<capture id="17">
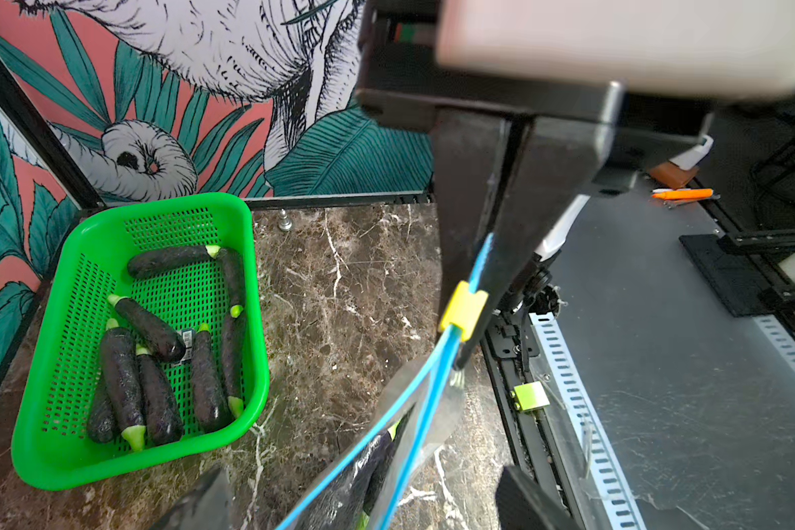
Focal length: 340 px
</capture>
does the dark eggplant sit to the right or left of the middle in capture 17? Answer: Left
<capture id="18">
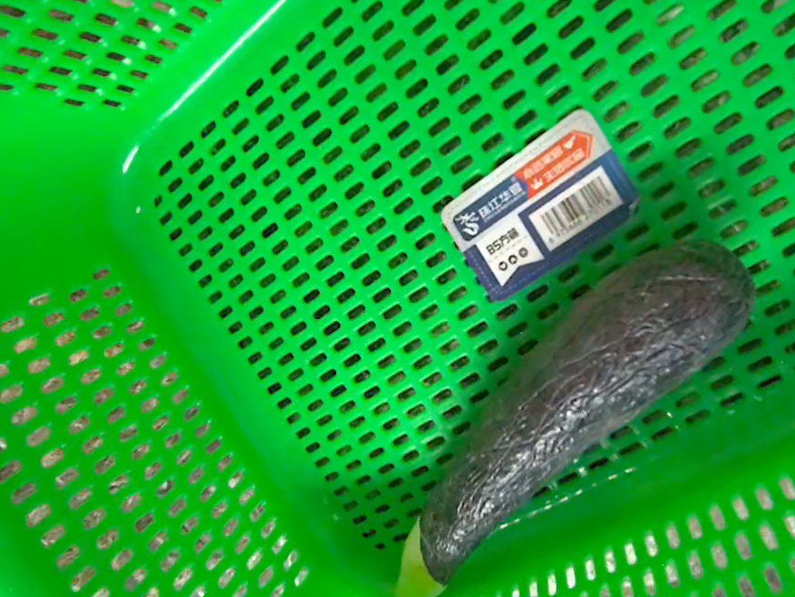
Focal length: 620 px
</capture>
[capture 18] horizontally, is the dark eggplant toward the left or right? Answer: Right
